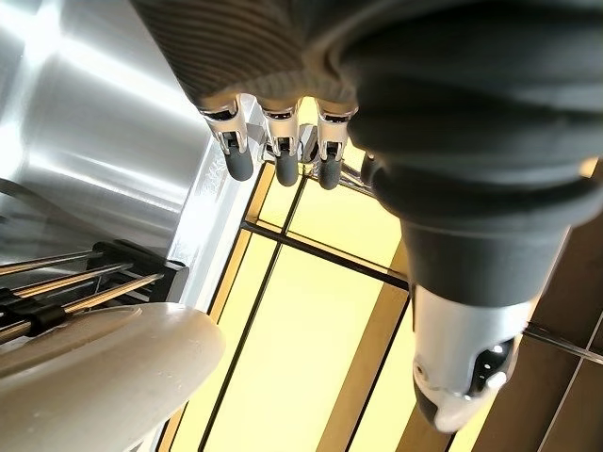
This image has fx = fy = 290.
### how about the spot at pixel <252, 93>, is it farther than 2 inches from the camera
Answer yes or no.
yes

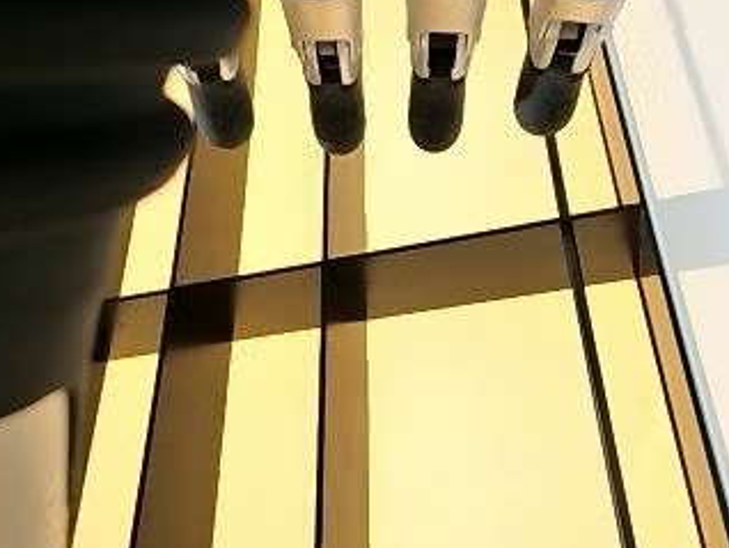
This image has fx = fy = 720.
### how about the spot at pixel <88, 99>, is it farther than 4 inches from the camera
Answer yes or no.
no

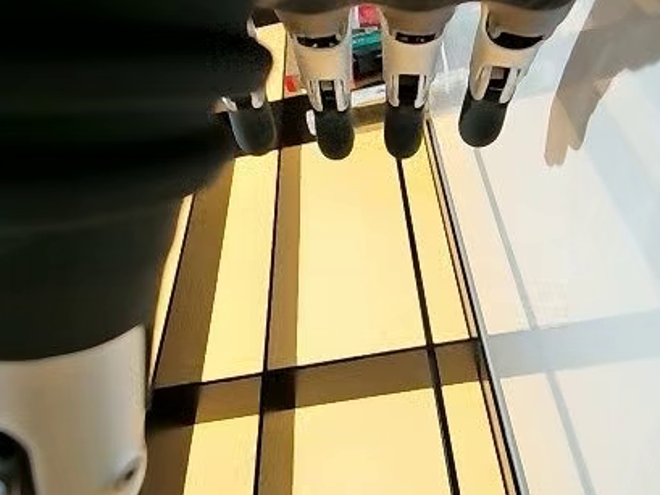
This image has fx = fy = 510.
### how about the spot at pixel <157, 247>, is it farther than 4.6 inches from the camera
Answer yes or no.
no

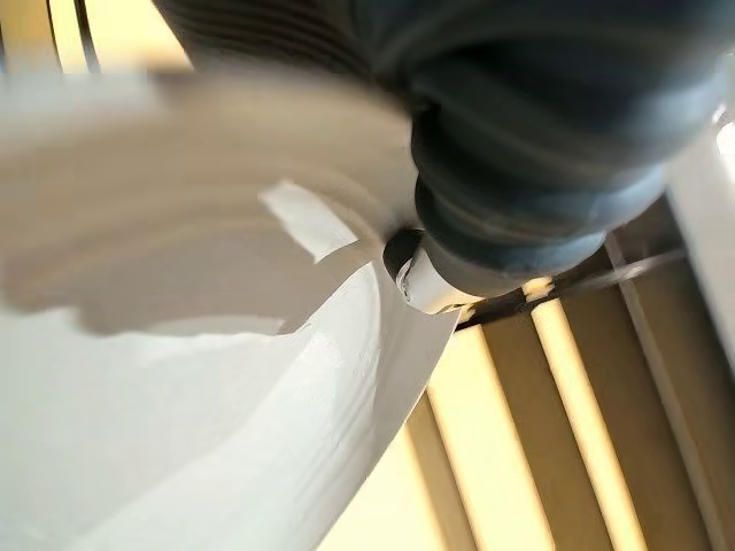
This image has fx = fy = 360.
### how about the spot at pixel <137, 172>, is it farther than 5 inches from the camera
Answer yes or no.
no

